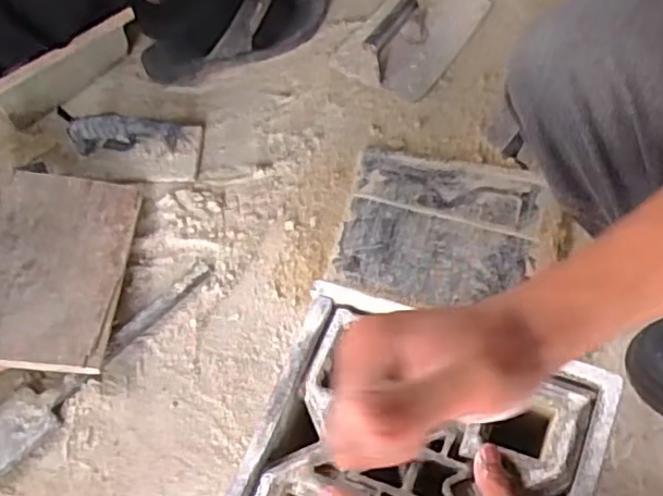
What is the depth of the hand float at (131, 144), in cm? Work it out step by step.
Endpoints: (66, 133), (201, 153)
Real size ~ 17.3 cm
Apparent size = sqrt((201 - 66)**2 + (153 - 133)**2) = 136 px
Focal length ~ 680 px
Distance = focal length * real size / apparent size = 680 * 17.3 / 136 = 86.5 cm
